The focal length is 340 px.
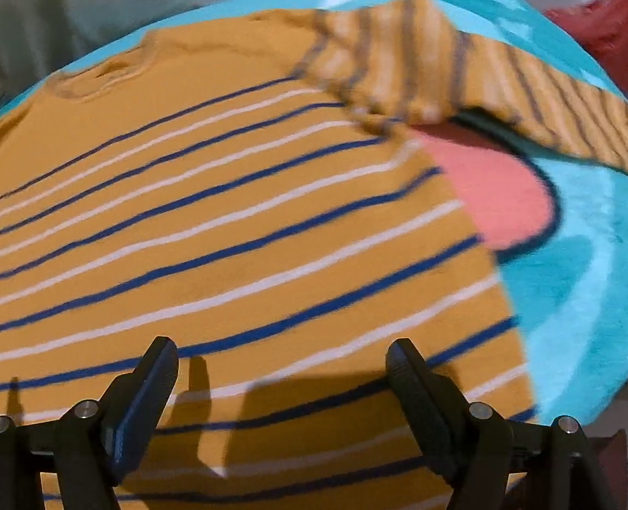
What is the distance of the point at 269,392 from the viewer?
0.474ft

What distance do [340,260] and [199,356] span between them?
85 mm

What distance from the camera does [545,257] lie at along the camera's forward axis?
178mm

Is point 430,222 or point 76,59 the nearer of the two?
point 430,222

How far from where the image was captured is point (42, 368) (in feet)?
0.49

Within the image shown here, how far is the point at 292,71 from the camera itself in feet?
0.77

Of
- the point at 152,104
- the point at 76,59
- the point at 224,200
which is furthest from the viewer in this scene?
the point at 76,59

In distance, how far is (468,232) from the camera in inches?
6.69

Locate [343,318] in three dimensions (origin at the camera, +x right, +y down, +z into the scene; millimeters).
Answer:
(14, 30, 156)

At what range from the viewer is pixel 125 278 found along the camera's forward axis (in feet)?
0.55

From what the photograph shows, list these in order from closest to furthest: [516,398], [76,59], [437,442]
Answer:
[437,442] < [516,398] < [76,59]

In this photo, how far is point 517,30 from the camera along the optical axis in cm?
29.0

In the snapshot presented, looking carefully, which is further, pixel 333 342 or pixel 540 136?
pixel 540 136

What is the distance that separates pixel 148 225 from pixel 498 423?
0.643 ft

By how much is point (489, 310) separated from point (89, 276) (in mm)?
229

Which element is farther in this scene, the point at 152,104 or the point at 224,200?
the point at 152,104

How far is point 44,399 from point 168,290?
116 mm

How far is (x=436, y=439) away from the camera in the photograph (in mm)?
75

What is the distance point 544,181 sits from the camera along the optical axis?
0.652ft

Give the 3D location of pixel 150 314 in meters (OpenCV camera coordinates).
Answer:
(-0.087, 0.032, 0.161)

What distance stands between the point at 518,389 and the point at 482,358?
3.0 cm

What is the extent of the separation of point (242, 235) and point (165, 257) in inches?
1.80

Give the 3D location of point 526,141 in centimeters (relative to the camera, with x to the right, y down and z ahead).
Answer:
(16.9, -8.7, 21.3)
